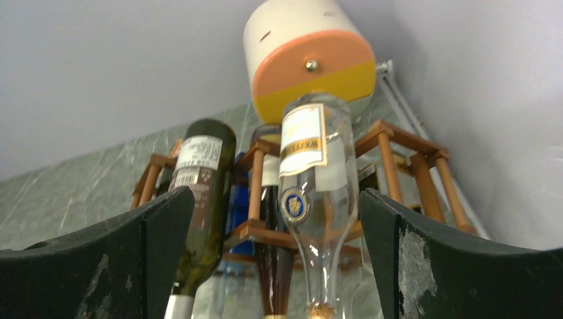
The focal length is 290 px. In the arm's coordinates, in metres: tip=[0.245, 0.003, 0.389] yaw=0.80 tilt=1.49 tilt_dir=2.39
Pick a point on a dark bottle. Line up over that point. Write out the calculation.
Dark bottle: at (206, 159)
Where the gripper would land: (319, 274)
Offset right in the image ≈ -0.127 m
Offset up in the image ≈ 0.133 m
Image right, in the arm's axes = (cos(yaw), sin(yaw)) = (cos(0.80), sin(0.80)) = (0.697, 0.717)
Image up, in the arm's axes = (-sin(yaw), cos(yaw)) = (-0.717, 0.697)
Move = offset right × image right + offset up × image up = -0.127 × (0.697, 0.717) + 0.133 × (-0.717, 0.697) = (-0.184, 0.002) m
New position = tip + move = (0.245, 0.003) + (-0.184, 0.002) = (0.061, 0.005) m
Distance to move = √((-0.184)² + 0.002²) = 0.184 m
Already lined up (within 0.02 m)? 0.184 ≥ 0.02, so no
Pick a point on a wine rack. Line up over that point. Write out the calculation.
Wine rack: at (431, 155)
Where the gripper would land: (319, 274)
Offset right in the image ≈ 0.156 m
Offset up in the image ≈ 0.159 m
Image right, in the arm's axes = (cos(yaw), sin(yaw)) = (cos(0.80), sin(0.80)) = (0.697, 0.717)
Image up, in the arm's axes = (-sin(yaw), cos(yaw)) = (-0.717, 0.697)
Move = offset right × image right + offset up × image up = 0.156 × (0.697, 0.717) + 0.159 × (-0.717, 0.697) = (-0.005, 0.223) m
New position = tip + move = (0.245, 0.003) + (-0.005, 0.223) = (0.240, 0.226) m
Distance to move = √((-0.005)² + 0.223²) = 0.223 m
Already lined up (within 0.02 m)? 0.223 ≥ 0.02, so no
